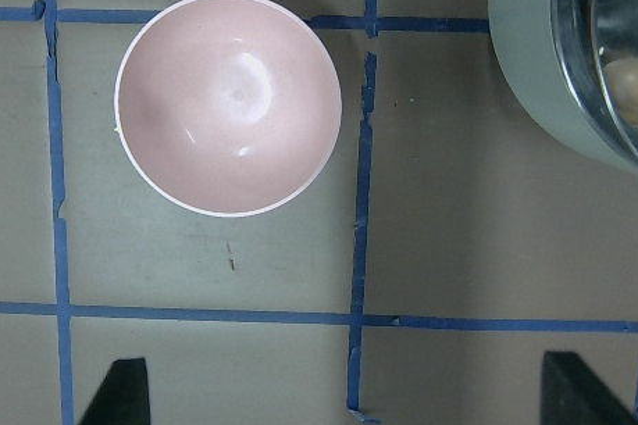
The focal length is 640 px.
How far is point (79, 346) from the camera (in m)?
0.53
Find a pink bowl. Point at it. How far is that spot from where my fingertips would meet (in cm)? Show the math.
Where the fingertips would meet: pixel (339, 373), depth ≈ 16.0 cm
Pink bowl: pixel (228, 99), depth ≈ 48.1 cm
Forward = object depth - fingertip depth = 48.1 - 16.0 = 32.1 cm
Right of the fingertips ≈ -6.0 cm
Down from the fingertips ≈ -8.8 cm
Straight-line distance = √(forward² + right² + down²) = √(32.1² + (-6.0)² + (-8.8)²) = 33.8 cm
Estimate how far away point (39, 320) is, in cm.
53.0
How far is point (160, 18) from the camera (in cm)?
41.2
